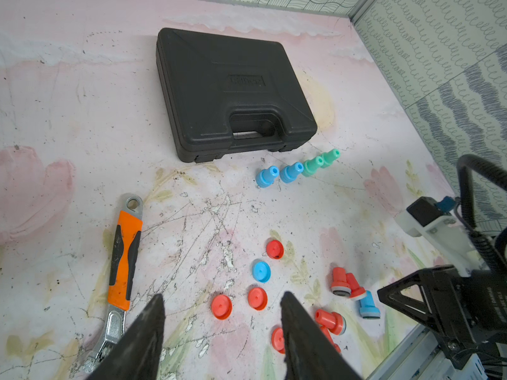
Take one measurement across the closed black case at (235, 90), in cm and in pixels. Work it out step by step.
Physical size ≈ 18.6 cm
Edges: (229, 36), (244, 152)
Size in pixels = √((244 - 229)² + (152 - 36)²) = 117 px
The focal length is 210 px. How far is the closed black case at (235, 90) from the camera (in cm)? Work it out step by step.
Distance = focal length × physical size / size in pixels = 210 × 18.6 / 117 = 33.4 cm
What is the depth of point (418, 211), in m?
0.282
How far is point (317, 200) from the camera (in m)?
0.386
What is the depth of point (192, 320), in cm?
25.7
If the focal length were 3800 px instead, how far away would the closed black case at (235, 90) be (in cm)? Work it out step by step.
Distance = focal length × physical size / size in pixels = 3800 × 18.6 / 117 = 604.1 cm
